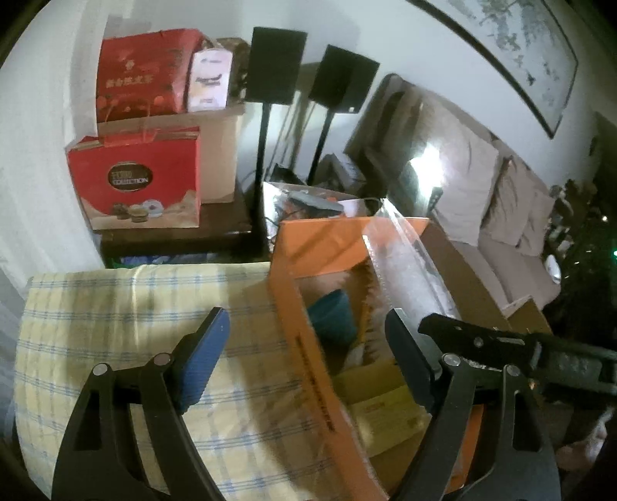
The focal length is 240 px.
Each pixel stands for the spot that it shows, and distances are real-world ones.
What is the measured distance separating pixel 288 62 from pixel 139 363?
653 millimetres

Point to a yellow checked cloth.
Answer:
[154,308]

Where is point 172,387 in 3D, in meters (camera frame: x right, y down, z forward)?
(-0.045, 0.047, 0.061)

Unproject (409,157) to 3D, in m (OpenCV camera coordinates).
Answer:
(0.371, -0.326, 0.760)

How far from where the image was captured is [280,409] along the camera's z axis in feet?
0.62

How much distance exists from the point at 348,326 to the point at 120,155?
20.09 inches

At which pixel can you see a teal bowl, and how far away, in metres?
[334, 312], 0.216 metres

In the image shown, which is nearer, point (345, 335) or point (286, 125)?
point (345, 335)

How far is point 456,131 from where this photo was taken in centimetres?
71.3

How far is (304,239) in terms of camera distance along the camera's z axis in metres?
0.26

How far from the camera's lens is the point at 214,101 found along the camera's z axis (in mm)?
459

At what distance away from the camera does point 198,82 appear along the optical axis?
408mm

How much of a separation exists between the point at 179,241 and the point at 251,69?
18.30 inches

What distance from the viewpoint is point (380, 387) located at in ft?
0.55

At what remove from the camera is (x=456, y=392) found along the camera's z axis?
5.2cm

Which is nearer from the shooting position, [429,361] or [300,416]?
[429,361]

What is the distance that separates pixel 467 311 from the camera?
0.891ft

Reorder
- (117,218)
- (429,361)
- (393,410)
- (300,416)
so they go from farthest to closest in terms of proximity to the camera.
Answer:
1. (117,218)
2. (300,416)
3. (393,410)
4. (429,361)

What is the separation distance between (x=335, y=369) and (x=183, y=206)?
1.542 ft

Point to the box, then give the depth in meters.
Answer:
(309, 247), 0.267 meters

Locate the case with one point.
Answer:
(405, 262)
